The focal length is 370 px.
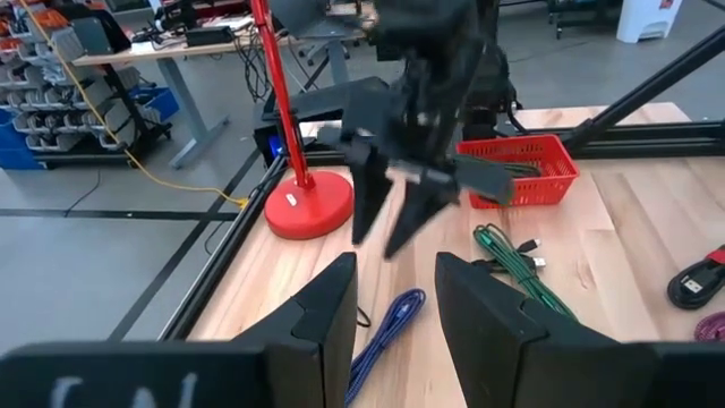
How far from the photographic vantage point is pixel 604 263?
43.9 centimetres

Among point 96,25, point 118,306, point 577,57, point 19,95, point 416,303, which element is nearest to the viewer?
point 416,303

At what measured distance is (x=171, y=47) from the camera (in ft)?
6.600

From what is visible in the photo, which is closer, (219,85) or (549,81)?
(549,81)

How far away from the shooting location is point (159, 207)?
2.251m

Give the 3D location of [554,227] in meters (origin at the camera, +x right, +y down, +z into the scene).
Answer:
(0.256, 0.027, 0.494)

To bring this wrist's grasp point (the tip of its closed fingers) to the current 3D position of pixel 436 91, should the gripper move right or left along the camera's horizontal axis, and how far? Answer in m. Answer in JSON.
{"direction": "right", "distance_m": 0.043}

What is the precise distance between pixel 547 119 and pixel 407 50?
0.564m

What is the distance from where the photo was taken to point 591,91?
8.561 ft

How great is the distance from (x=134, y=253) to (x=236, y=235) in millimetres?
1738

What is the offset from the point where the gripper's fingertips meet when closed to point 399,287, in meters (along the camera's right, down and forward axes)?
(0.032, 0.081, 0.350)

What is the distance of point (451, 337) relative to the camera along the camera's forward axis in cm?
9.2

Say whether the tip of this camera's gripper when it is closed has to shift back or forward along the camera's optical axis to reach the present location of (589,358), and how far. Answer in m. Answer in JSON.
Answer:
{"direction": "back", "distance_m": 0.065}

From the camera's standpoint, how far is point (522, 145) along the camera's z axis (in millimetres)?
575

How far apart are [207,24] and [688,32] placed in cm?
383.8

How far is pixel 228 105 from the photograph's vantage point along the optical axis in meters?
3.375

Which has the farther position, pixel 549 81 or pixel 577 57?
pixel 577 57

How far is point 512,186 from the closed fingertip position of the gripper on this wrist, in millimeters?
186

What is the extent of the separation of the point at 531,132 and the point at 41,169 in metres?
3.687

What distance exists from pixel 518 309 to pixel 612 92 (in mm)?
3118

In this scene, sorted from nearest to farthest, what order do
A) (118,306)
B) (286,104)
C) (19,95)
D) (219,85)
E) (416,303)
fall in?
(416,303)
(286,104)
(118,306)
(19,95)
(219,85)

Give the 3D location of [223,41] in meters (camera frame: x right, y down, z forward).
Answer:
(-0.738, -0.864, 1.895)

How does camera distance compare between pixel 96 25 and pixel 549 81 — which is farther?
pixel 549 81

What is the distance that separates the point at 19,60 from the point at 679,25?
202.35 inches

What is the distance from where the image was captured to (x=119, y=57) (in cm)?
205.9

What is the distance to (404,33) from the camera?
0.777 feet

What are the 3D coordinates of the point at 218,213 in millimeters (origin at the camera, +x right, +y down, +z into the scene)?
(-854, 35, 2119)
